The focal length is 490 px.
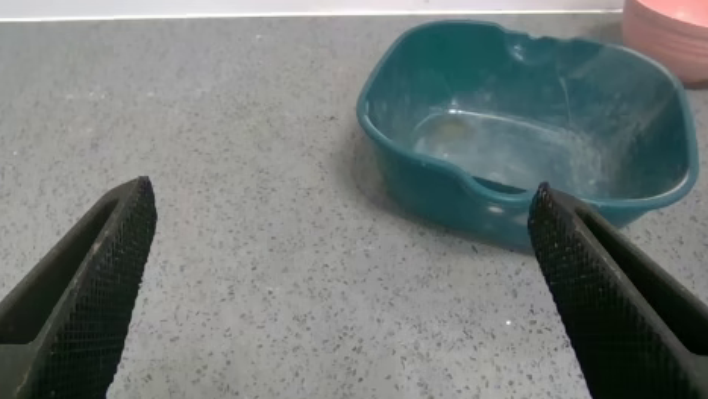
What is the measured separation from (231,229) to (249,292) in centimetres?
5.7

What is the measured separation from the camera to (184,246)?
331mm

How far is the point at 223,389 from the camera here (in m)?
0.260

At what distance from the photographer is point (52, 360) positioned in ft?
0.230

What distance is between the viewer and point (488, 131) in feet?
1.435

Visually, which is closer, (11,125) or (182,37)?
(11,125)

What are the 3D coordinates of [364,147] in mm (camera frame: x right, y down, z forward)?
(8, -43, 420)

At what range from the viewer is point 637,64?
0.393 metres

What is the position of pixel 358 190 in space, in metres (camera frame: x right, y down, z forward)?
(0.002, -0.007, 0.381)

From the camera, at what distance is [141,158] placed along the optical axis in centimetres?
39.5

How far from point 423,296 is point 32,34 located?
0.546 metres

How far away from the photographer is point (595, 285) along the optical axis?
0.102m

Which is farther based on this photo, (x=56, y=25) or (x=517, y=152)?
(x=56, y=25)

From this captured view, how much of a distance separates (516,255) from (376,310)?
0.351 ft

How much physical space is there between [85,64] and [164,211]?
25.6cm

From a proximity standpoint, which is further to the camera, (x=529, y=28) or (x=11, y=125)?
(x=529, y=28)

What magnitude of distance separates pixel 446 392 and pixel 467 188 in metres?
0.116

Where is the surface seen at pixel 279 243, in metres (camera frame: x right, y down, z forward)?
(-0.052, 0.031, 0.338)

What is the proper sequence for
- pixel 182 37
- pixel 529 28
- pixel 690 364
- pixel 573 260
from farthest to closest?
pixel 529 28
pixel 182 37
pixel 573 260
pixel 690 364

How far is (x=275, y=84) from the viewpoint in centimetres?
48.6

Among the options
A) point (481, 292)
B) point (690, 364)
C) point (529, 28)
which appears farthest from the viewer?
point (529, 28)

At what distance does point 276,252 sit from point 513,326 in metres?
0.156

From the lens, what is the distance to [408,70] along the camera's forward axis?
416 millimetres
